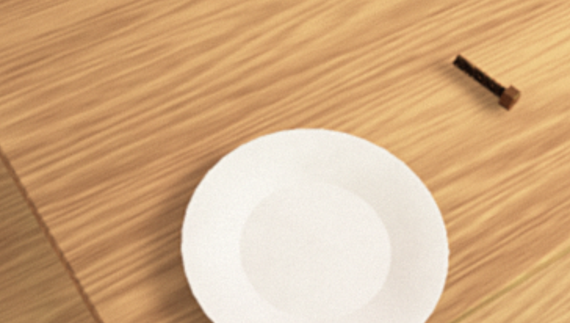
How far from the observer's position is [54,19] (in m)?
1.18

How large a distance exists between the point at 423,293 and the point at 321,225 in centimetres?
12.7

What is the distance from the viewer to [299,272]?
1037mm

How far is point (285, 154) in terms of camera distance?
1.10m

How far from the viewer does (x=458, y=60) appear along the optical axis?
3.873 ft

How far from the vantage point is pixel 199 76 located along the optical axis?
1156 millimetres

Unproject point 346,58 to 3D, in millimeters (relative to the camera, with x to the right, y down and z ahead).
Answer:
(71, -117, 1188)

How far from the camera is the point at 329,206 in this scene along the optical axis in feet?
3.54

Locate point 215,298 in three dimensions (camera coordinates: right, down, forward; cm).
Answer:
(-6.4, 12.9, 100.2)

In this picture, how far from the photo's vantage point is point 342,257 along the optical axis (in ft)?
3.44

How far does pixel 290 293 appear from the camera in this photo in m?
1.02

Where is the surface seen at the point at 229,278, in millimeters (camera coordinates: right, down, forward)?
(-52, 112, 1022)

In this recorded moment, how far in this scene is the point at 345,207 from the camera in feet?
3.54
